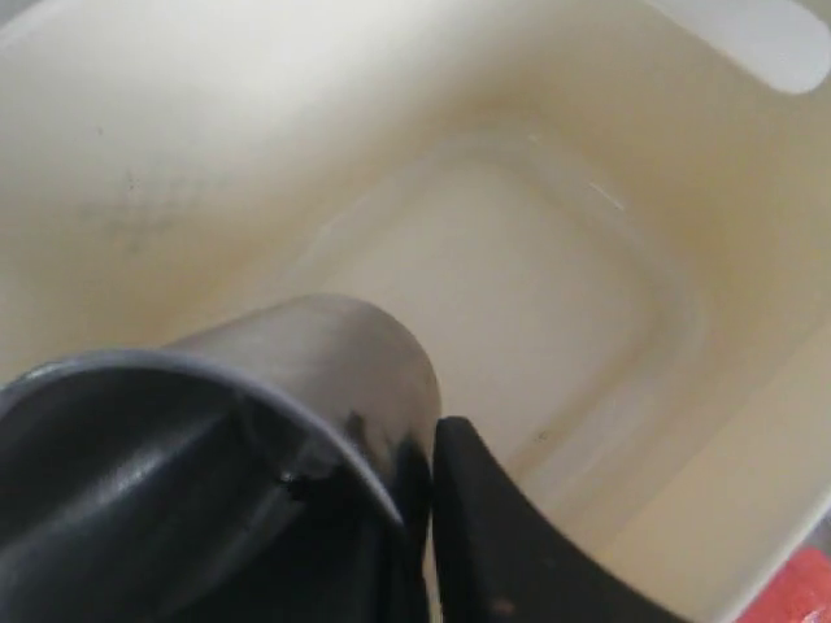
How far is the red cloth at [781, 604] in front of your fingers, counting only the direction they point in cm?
2.7 cm
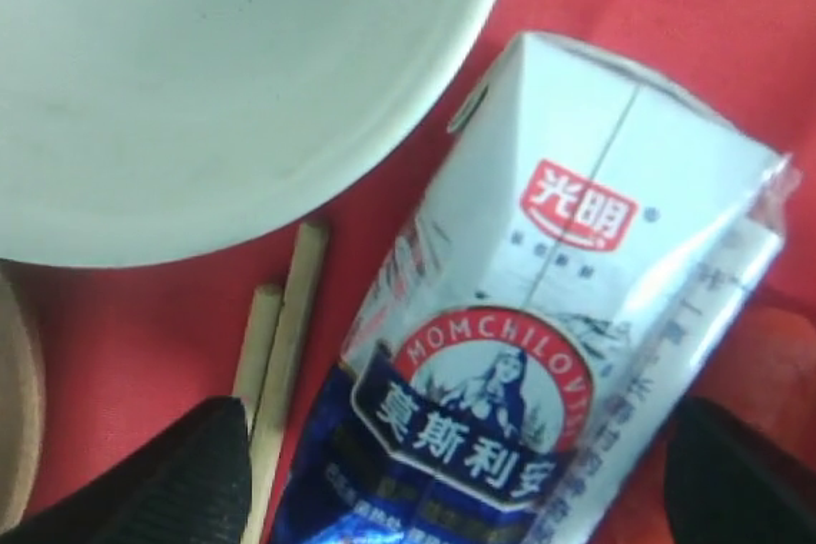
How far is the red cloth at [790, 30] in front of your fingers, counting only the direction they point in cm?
4.6 cm
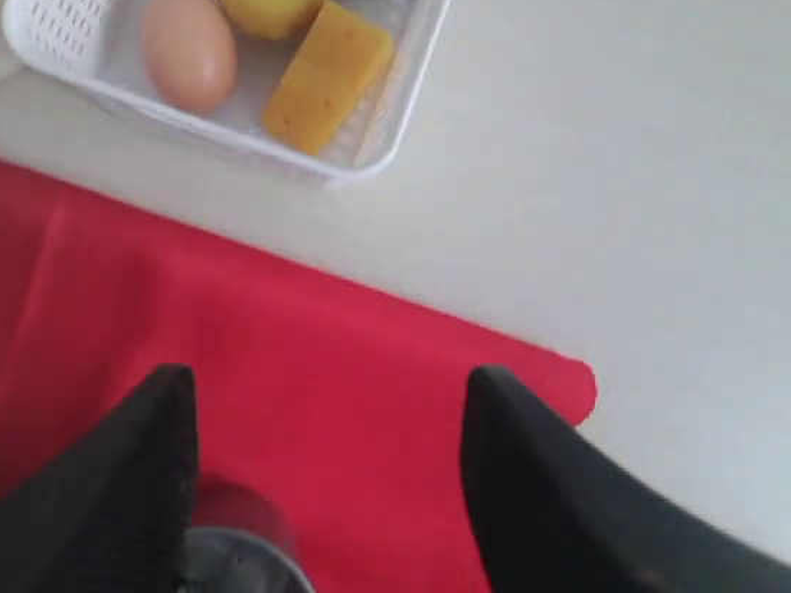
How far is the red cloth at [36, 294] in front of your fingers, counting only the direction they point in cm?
18.5 cm
